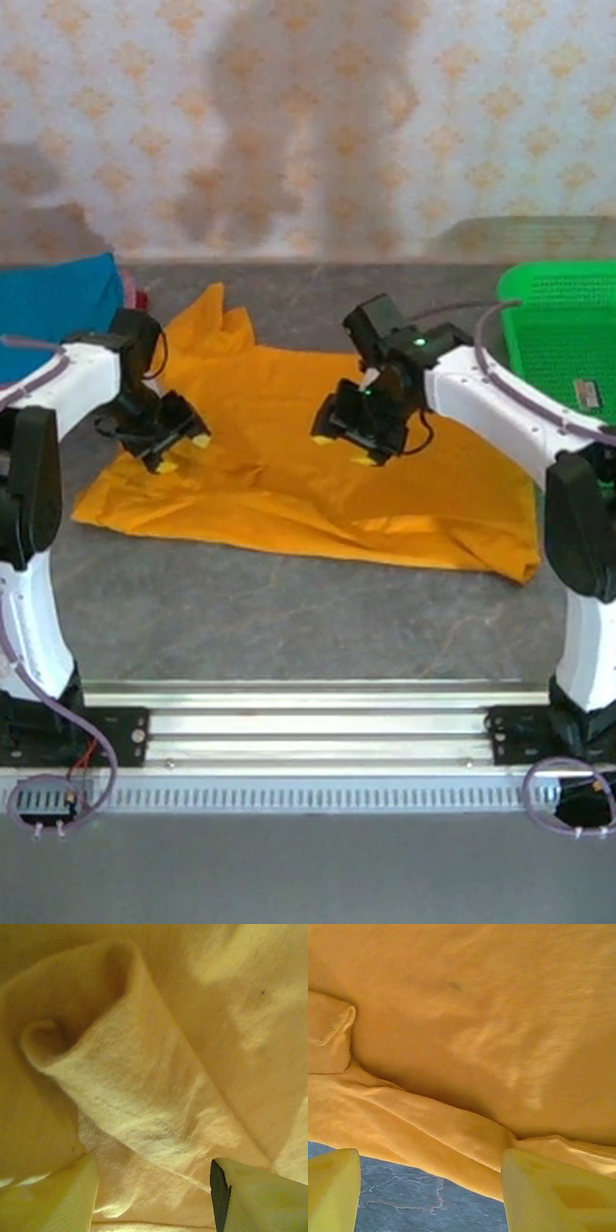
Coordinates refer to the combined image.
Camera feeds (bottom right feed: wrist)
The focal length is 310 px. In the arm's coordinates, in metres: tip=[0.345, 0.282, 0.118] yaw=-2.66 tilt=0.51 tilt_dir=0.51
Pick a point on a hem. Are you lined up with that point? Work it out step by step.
Hem: at (411, 1129)
Where the gripper would land: (517, 1041)
Error right in the image: about -0.064 m
Error up in the image: about -0.081 m
Image right, in the arm's axes = (cos(yaw), sin(yaw)) = (cos(-2.66), sin(-2.66)) = (-0.886, -0.463)
Image up, in the arm's axes = (-sin(yaw), cos(yaw)) = (0.463, -0.886)
Move = error right * image right + error up * image up = -0.064 * (-0.886, -0.463) + (-0.081) * (0.463, -0.886) = (0.019, 0.101) m
New position = tip + move = (0.345, 0.282) + (0.019, 0.101) = (0.364, 0.383) m
Length of the move = sqrt(0.019^2 + 0.101^2) = 0.103 m
Lined up (within 0.02 m)? 0.103 >= 0.02, so no
